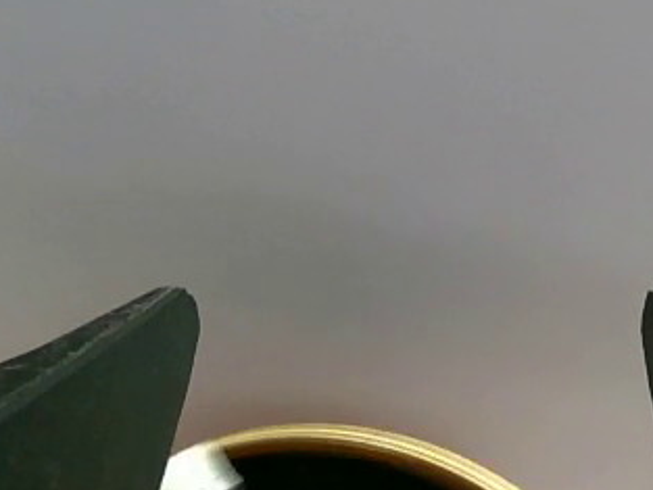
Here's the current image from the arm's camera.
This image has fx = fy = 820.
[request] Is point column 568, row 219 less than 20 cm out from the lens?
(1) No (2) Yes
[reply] 1
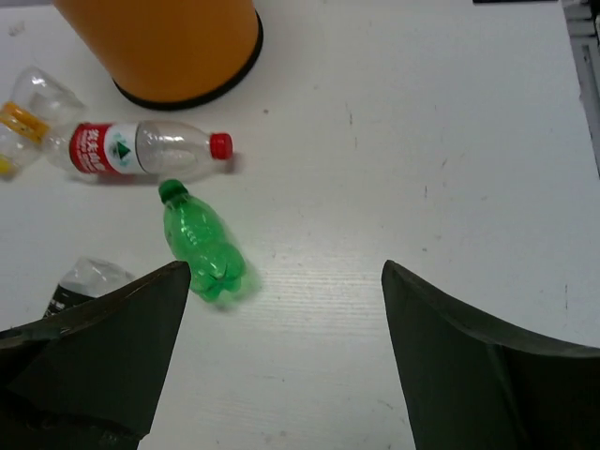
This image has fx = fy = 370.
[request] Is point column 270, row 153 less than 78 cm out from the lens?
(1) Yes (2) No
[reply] 1
